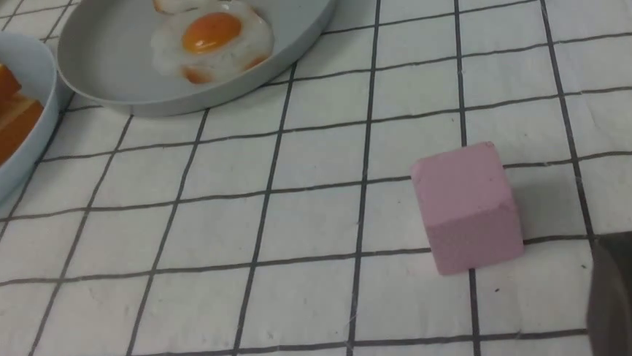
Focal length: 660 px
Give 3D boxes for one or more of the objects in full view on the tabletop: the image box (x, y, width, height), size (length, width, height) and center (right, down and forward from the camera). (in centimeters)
pink cube: [412, 142, 112, 133]; [3.5, 3.3, 3.5]; [6.1, 1.5, 26.2] cm

